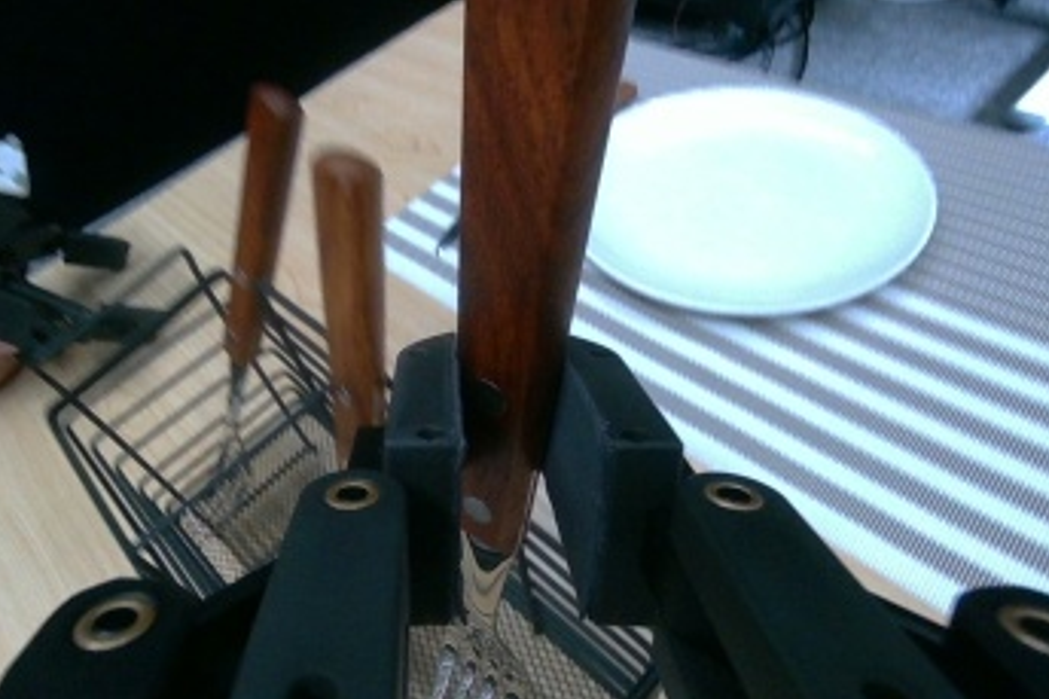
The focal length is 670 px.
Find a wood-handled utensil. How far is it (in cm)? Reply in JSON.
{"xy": [346, 172], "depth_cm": 13.4}
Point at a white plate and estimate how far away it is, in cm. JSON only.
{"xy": [763, 215], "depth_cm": 38.8}
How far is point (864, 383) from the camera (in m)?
0.316
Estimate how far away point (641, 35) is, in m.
1.609
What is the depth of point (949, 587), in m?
0.256
